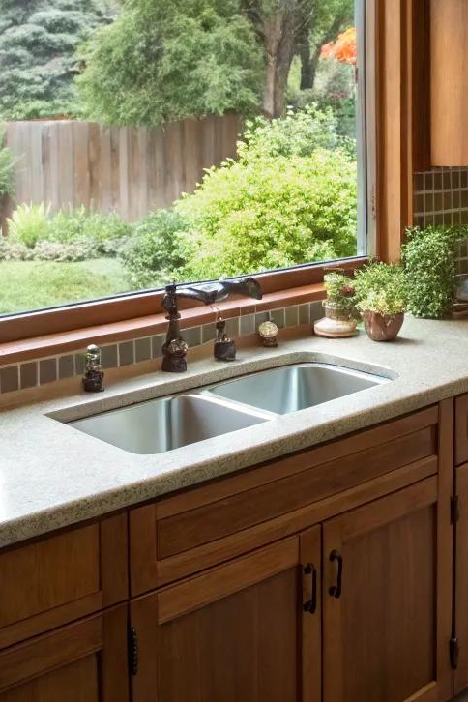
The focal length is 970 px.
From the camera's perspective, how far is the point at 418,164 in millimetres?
2956

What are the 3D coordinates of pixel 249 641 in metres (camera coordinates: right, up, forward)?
(0.04, -0.56, 2.02)

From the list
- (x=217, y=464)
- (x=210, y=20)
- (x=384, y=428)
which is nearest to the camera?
(x=217, y=464)

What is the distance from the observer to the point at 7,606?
1.63 m

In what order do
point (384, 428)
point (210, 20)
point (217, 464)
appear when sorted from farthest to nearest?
point (210, 20), point (384, 428), point (217, 464)

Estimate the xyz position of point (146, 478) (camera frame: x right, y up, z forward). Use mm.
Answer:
(-149, -215, 1751)

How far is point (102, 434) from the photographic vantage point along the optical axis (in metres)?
2.26

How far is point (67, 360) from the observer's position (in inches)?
89.2

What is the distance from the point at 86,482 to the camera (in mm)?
1730

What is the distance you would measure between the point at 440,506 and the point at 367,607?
0.30m

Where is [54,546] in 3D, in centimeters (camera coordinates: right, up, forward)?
(-29, -31, 166)

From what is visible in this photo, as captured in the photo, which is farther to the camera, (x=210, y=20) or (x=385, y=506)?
(x=210, y=20)

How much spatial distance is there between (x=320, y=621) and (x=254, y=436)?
1.50ft

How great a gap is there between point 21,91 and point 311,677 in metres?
1.45

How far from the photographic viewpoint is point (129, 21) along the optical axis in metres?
2.44

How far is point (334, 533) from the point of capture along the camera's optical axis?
213 cm

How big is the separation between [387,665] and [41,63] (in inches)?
64.1

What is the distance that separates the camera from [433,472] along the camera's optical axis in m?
2.35

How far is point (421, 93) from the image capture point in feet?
9.54

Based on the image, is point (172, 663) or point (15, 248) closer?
point (172, 663)

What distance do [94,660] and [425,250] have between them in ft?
5.22

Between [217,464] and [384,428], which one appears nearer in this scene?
[217,464]

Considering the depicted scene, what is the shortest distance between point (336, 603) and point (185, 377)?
0.62 meters
